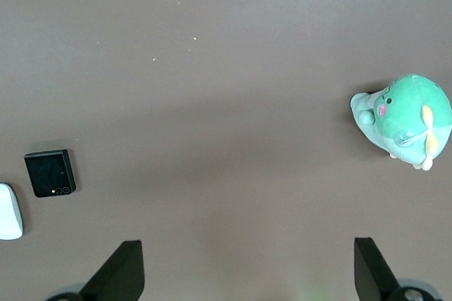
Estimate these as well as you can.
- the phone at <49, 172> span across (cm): 8
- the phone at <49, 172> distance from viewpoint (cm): 65
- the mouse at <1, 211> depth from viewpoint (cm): 66
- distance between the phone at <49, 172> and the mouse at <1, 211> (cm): 12
